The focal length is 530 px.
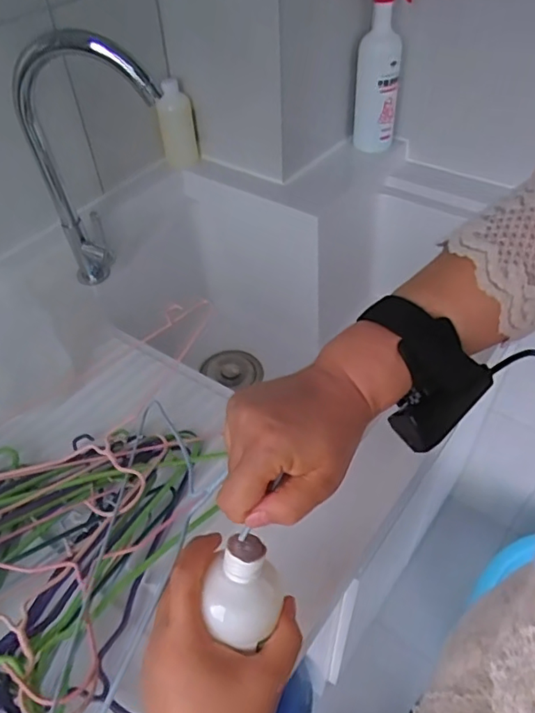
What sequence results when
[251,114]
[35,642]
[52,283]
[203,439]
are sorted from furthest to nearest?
[251,114] > [52,283] > [203,439] > [35,642]

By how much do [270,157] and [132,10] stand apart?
0.936 feet

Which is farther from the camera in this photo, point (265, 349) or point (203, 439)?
point (265, 349)

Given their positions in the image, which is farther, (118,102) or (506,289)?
(118,102)

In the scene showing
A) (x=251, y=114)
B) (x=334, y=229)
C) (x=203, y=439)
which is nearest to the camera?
(x=203, y=439)

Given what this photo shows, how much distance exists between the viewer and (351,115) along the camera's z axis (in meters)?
0.91

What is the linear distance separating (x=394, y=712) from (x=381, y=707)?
3.3cm

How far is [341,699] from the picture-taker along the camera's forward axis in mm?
1228

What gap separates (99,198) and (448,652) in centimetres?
80.1

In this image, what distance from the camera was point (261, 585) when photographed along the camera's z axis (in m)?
0.31

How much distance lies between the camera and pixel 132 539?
475 millimetres

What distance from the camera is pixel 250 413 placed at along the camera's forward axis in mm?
296

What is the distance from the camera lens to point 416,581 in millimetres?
1400

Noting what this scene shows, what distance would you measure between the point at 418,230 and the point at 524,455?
2.250 ft

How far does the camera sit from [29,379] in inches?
24.70

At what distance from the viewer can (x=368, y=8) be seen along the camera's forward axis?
0.82m

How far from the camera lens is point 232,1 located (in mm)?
721

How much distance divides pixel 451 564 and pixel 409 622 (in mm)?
189

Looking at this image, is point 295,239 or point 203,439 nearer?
point 203,439

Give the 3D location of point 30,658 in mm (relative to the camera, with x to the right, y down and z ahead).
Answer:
(-170, 216, 370)

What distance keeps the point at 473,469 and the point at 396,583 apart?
360mm

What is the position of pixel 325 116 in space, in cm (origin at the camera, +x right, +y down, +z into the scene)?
(9.4, -39.0, 87.8)

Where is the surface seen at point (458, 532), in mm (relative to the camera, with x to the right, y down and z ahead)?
(509, 470, 1428)
